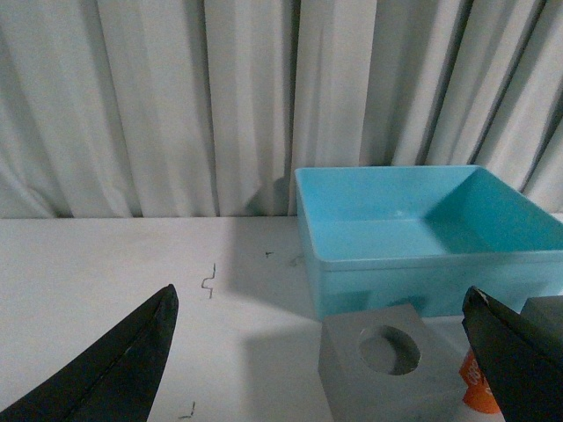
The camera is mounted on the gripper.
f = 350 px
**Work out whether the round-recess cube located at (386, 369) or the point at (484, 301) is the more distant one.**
Farther: the round-recess cube located at (386, 369)

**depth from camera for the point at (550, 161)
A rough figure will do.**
586 mm, roughly.

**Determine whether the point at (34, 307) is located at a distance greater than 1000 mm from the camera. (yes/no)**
no

